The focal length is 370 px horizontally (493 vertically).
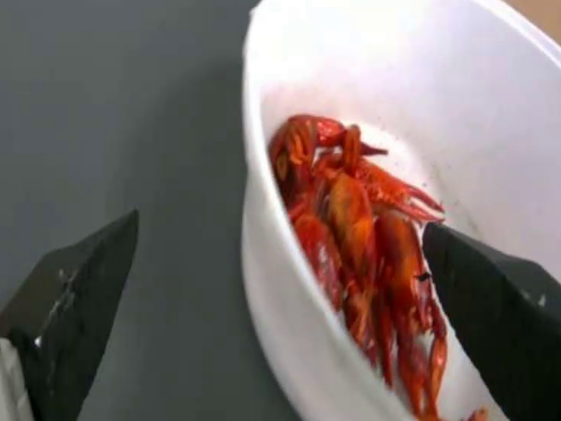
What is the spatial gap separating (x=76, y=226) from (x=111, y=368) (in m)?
0.067

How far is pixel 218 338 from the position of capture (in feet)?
0.678

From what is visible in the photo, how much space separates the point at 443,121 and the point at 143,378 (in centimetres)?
23.4

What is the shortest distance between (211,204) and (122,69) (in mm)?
103

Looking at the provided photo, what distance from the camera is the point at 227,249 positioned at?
23.0cm

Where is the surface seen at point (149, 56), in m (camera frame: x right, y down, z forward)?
(-0.100, -0.087, 0.277)

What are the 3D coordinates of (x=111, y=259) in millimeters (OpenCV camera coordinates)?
(-49, 11, 104)

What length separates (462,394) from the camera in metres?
0.226

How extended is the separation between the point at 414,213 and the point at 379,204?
27 millimetres

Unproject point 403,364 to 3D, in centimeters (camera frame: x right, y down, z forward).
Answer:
(6.4, 6.1, 19.9)

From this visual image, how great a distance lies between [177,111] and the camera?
0.264 m

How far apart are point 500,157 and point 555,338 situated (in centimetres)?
20.6

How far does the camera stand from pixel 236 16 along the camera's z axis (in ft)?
1.080

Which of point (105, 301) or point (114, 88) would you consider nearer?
point (105, 301)

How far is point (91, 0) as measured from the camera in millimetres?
282

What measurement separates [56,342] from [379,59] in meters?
0.240

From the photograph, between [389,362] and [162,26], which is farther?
[162,26]

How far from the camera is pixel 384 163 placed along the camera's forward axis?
27.6 centimetres

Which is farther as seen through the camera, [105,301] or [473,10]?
[473,10]

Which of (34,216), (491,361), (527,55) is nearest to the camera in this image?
(491,361)

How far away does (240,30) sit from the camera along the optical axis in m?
0.323

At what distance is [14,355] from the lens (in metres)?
0.069

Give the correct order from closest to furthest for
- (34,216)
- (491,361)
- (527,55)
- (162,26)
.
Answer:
(491,361)
(34,216)
(527,55)
(162,26)
